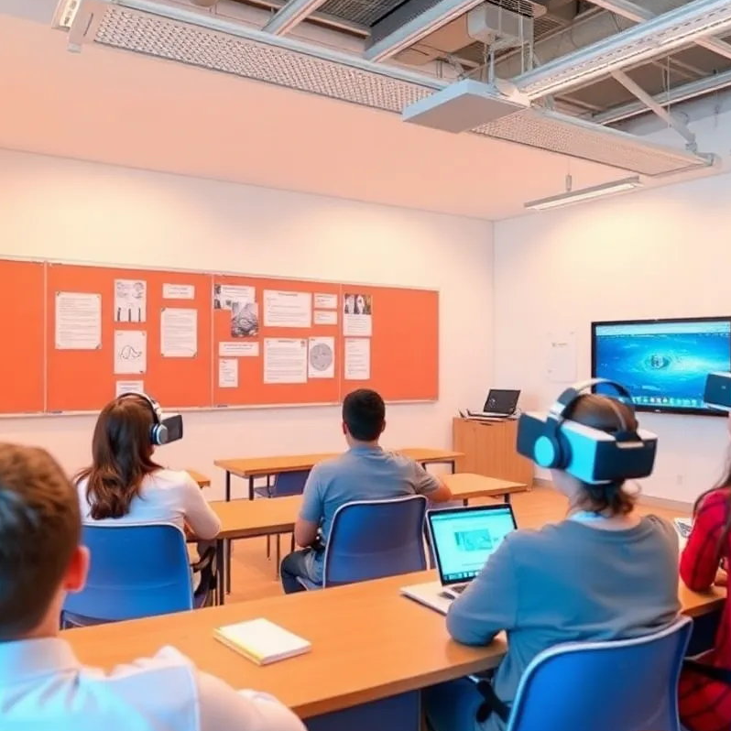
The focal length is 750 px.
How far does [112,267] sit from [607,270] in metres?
4.37

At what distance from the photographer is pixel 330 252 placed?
23.4 feet

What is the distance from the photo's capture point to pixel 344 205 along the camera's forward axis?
723 cm

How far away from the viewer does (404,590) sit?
6.63 ft

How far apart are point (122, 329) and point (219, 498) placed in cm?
163

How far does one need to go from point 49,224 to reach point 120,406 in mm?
3855

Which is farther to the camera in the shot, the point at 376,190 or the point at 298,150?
the point at 376,190

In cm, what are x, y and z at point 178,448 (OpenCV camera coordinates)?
(-157, 70, 633)

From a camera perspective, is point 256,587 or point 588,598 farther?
point 256,587

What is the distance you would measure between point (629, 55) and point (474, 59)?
186cm

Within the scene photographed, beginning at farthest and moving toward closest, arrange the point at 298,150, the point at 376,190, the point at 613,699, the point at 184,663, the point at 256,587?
the point at 376,190 > the point at 298,150 > the point at 256,587 > the point at 613,699 > the point at 184,663

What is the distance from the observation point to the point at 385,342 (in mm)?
7432

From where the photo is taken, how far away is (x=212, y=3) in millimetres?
4027

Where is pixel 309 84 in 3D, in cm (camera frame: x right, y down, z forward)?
(-26, -130, 354)

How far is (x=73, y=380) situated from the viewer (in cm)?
591

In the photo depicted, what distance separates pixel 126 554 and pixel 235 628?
79 centimetres

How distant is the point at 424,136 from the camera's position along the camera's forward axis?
209 inches

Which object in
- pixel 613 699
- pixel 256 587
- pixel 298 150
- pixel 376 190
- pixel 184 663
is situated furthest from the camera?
pixel 376 190

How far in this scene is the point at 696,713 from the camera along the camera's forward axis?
176cm

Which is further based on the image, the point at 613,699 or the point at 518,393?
the point at 518,393

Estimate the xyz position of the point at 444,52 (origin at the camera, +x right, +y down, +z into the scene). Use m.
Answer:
(0.50, -1.98, 4.83)

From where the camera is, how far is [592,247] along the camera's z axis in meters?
7.15

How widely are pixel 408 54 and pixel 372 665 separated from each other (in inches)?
169
